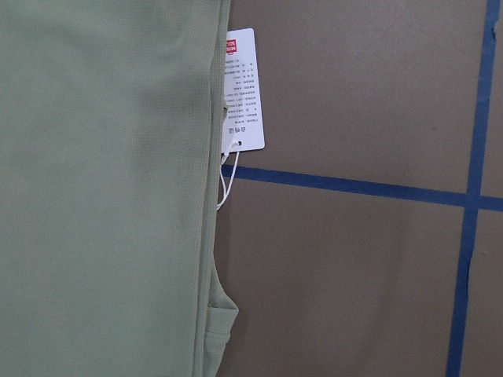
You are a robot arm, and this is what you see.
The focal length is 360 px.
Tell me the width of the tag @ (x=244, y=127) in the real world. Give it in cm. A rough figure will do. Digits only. 3
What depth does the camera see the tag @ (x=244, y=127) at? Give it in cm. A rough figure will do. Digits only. 29
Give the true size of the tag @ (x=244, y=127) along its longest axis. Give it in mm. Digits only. 99
